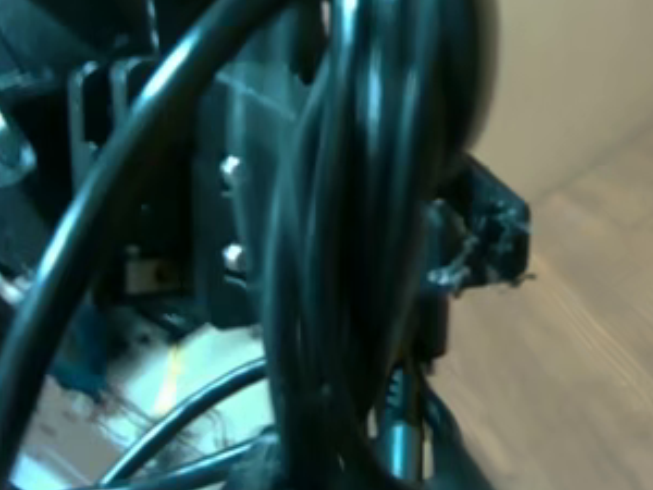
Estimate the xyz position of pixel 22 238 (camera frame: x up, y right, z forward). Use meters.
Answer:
(0.003, -0.118, 0.287)

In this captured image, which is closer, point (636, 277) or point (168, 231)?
point (168, 231)

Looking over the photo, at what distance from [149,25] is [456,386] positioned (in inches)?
26.11

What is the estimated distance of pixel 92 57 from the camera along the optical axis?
23.3cm

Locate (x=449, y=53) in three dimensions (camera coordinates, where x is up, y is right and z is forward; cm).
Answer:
(2.3, 1.5, 8.2)

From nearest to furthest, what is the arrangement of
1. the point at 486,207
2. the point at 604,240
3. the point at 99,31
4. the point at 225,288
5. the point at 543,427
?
the point at 486,207
the point at 225,288
the point at 99,31
the point at 543,427
the point at 604,240

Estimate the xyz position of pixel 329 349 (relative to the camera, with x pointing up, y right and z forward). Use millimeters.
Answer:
(-13, 1, 88)

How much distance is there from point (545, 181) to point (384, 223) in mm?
1033

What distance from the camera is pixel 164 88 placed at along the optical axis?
94 mm

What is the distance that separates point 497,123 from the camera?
1.03 m

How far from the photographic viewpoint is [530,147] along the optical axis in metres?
1.04

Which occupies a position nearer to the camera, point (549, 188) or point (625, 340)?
point (625, 340)

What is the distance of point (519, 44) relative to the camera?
0.99m

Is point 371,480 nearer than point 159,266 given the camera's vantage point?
Yes

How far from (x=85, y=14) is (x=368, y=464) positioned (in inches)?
7.69

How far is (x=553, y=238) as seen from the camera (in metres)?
0.96

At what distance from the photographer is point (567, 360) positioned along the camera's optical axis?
745 mm

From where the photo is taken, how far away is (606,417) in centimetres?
65.3

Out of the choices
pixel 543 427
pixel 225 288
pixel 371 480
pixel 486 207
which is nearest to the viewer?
pixel 371 480

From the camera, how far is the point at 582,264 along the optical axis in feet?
2.84

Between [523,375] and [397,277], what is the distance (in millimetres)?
723

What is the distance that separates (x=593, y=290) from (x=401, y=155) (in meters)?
0.79

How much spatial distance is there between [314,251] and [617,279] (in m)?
0.79
